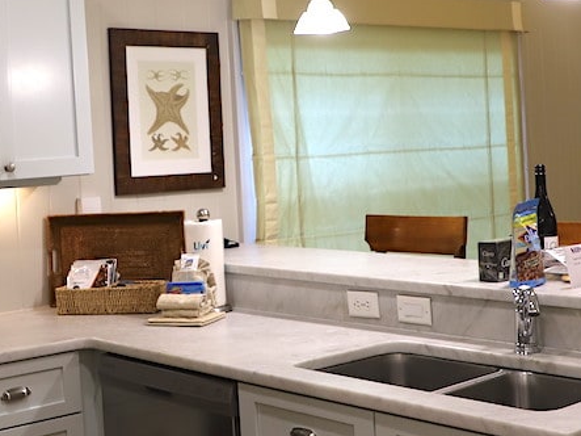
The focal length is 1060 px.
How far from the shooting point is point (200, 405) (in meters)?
2.73

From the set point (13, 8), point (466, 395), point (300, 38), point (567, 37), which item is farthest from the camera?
point (567, 37)

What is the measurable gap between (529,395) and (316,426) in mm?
515

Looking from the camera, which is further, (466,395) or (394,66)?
(394,66)

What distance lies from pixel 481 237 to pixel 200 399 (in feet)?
9.22

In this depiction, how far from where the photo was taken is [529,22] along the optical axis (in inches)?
219

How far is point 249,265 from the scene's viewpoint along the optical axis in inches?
136

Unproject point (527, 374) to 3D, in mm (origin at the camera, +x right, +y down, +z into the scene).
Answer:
(554, 367, 2583)

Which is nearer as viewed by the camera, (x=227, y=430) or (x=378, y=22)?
(x=227, y=430)

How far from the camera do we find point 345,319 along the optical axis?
316 centimetres

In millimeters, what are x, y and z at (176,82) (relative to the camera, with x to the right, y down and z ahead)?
(-438, -520, 4002)

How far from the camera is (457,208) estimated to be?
515 centimetres

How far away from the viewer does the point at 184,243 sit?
11.8 ft

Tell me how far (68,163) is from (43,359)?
0.67m

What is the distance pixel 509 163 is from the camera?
539cm

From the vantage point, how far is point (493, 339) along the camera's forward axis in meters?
2.77

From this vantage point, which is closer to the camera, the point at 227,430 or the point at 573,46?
the point at 227,430

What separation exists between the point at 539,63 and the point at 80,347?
3.42 metres

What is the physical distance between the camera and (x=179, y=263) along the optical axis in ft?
11.0

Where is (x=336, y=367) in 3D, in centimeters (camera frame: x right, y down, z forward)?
(11, 38, 277)

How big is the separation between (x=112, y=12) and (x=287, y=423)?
1.89m

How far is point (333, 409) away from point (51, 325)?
4.07 feet

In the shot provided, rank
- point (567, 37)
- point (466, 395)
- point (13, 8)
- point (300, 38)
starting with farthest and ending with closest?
point (567, 37)
point (300, 38)
point (13, 8)
point (466, 395)
